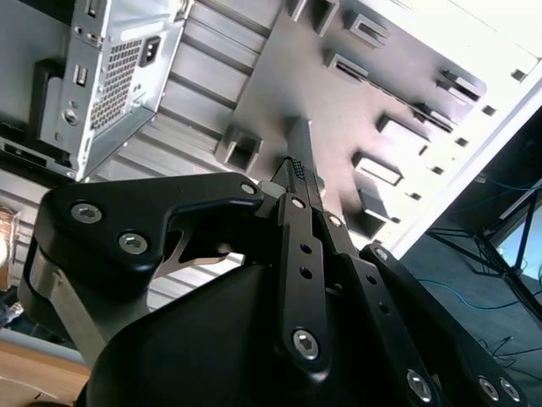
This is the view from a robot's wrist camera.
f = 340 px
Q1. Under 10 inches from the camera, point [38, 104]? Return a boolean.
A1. True

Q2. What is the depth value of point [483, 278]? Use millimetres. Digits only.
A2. 1589

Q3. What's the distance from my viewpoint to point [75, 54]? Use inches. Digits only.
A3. 6.9

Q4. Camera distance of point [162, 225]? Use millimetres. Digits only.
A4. 84

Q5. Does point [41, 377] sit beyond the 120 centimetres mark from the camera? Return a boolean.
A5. False

